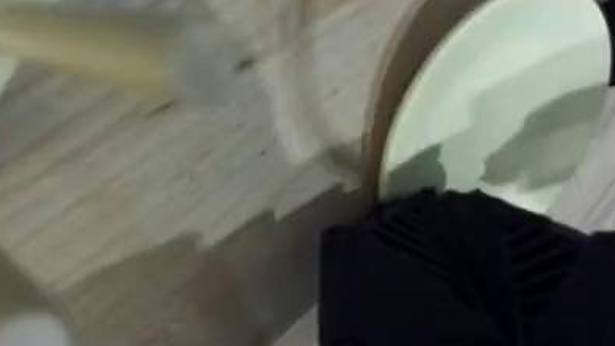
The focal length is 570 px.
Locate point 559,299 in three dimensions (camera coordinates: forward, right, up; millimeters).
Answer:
(140, 61, -31)

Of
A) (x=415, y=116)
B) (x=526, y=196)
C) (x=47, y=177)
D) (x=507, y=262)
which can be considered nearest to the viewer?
(x=47, y=177)

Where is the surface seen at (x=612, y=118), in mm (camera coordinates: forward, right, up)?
(356, 191, 34)

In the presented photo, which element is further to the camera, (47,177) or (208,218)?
(208,218)

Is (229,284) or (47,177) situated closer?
(47,177)

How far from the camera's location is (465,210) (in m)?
0.174

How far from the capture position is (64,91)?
0.110 metres

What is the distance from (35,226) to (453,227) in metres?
0.112

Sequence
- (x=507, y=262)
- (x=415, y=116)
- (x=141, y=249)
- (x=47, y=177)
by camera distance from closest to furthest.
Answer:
(x=47, y=177), (x=141, y=249), (x=507, y=262), (x=415, y=116)

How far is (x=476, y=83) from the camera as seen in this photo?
190 mm

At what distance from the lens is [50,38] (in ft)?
0.200

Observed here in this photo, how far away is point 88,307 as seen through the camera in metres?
0.128

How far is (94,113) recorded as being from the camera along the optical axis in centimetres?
11.6

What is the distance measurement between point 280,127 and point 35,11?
92 mm

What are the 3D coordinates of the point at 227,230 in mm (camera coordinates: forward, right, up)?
(152, -21, -15)

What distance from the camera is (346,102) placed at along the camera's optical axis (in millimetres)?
171

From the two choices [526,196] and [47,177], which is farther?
[526,196]

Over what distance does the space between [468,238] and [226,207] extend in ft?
0.231

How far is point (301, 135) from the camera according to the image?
0.161 m

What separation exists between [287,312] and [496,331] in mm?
71

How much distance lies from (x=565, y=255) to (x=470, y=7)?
9.6 centimetres

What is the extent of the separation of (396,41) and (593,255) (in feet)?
0.277

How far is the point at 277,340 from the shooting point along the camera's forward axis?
0.592 ft
